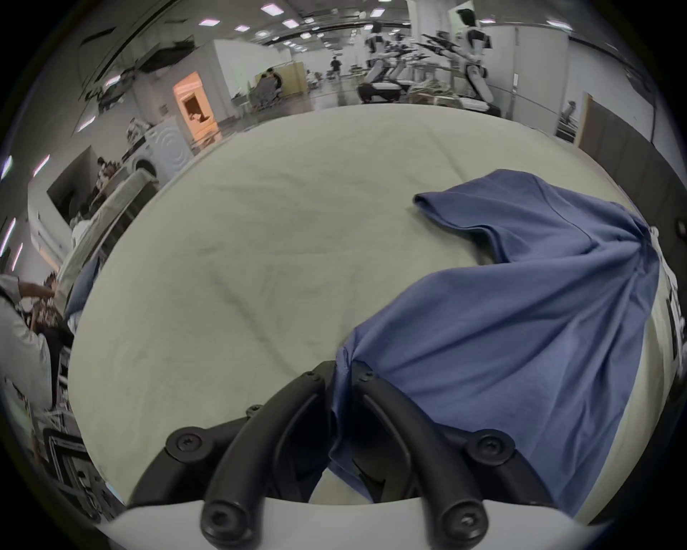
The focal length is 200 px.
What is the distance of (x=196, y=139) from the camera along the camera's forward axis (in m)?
4.497

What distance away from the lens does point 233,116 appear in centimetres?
450.2

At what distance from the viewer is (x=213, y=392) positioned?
0.128m

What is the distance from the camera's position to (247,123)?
3728 millimetres

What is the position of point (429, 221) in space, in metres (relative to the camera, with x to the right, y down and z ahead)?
(0.087, -0.055, 0.192)

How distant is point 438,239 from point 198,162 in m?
0.849

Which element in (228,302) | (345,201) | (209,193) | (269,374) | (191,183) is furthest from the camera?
(191,183)

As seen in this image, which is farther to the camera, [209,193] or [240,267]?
[209,193]

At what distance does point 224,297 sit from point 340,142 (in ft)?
1.187

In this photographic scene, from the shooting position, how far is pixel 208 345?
15.2 cm

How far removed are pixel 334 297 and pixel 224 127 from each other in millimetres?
7100

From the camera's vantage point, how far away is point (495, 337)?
0.355ft

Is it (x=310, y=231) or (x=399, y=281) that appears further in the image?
(x=310, y=231)

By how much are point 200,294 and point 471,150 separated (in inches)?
19.53

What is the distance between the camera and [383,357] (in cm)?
11.2

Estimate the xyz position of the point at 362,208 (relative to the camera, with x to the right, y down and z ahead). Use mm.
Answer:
(21, -76, 219)

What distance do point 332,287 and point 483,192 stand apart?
0.697 feet

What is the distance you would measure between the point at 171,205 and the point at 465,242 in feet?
1.978

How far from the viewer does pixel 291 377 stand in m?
0.131

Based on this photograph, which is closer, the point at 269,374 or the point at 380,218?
the point at 269,374

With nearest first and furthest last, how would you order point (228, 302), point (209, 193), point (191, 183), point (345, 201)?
1. point (228, 302)
2. point (345, 201)
3. point (209, 193)
4. point (191, 183)

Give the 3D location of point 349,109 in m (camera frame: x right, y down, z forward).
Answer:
(0.022, -0.614, 0.588)

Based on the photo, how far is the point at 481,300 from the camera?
11.6 centimetres
